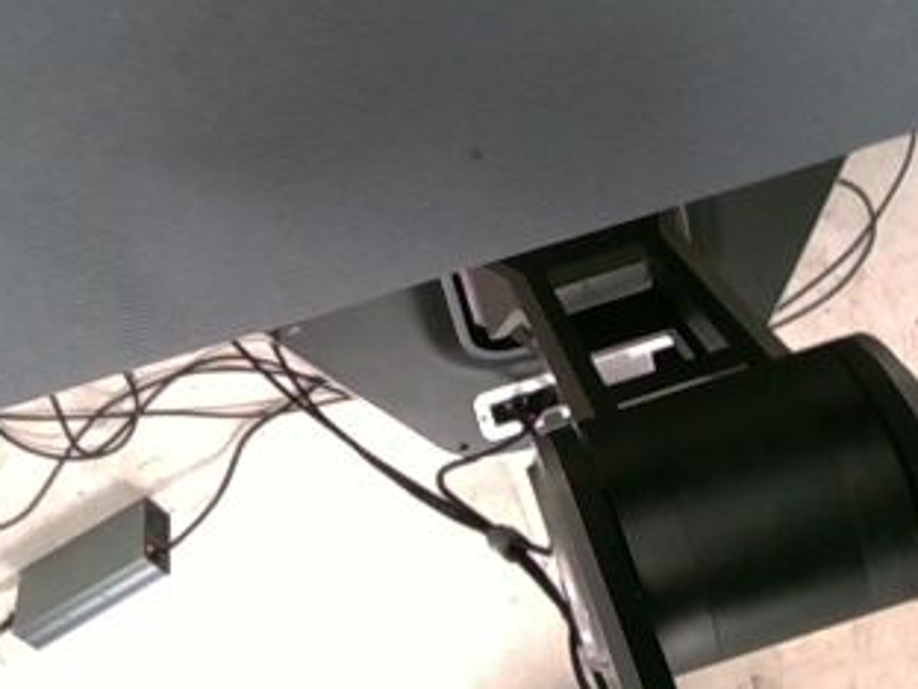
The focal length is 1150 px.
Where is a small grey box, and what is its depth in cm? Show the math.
Location: (107, 560)
Opposite edges: (16, 617), (165, 528)
Size in pixels = √((165 − 16)² + (617 − 528)²) = 174 px
Real size ≈ 22.3 cm
Depth = focal length × real size ÷ size in pixels = 1150 × 22.3 ÷ 174 = 147.4 cm
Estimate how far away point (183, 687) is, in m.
1.61
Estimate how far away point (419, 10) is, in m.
0.19
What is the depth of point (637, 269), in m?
0.81
